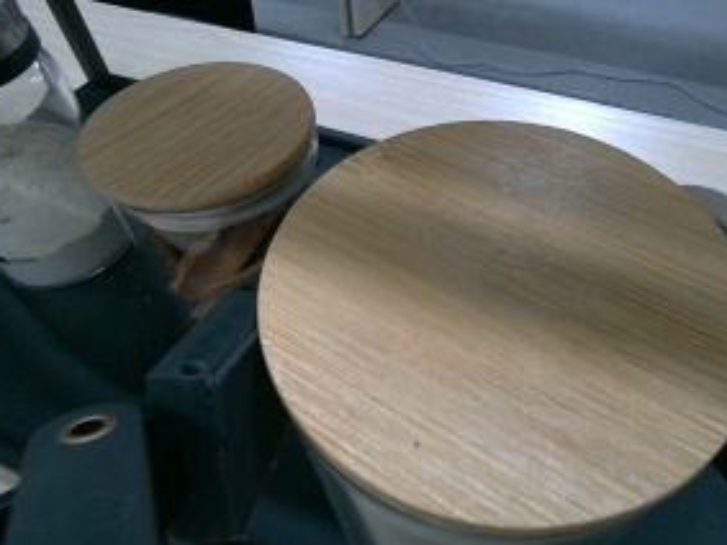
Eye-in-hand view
<question>Is the spot at (345, 6) farther from the camera than the spot at (569, 492), or is it the other way around?</question>
<answer>The spot at (345, 6).</answer>
<question>Between the wooden lid at (509, 317) and the spot at (604, 366), what's the distance?</question>
<answer>12 millimetres.</answer>
<question>Where along the depth axis is the wooden lid at (509, 317), counting from the camera?</question>
<answer>62 millimetres.</answer>
